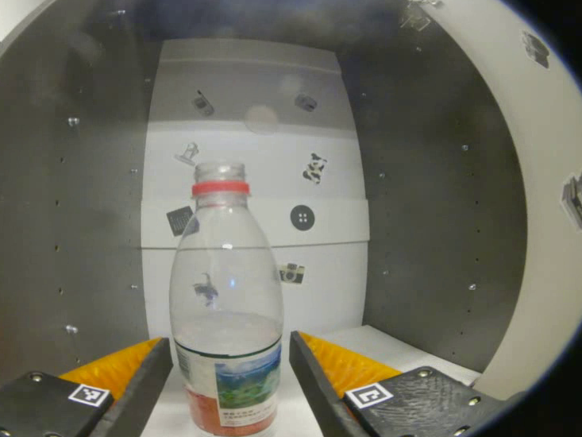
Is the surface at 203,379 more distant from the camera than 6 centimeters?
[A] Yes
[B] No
A
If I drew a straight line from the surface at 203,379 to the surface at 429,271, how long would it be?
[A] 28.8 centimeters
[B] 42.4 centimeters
A
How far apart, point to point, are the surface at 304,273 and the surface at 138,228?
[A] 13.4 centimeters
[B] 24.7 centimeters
B
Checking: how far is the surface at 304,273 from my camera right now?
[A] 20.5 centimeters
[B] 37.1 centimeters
B
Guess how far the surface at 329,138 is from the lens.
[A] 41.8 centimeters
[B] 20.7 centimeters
A
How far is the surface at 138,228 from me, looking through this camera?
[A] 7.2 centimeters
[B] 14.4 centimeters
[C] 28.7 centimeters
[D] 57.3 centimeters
C
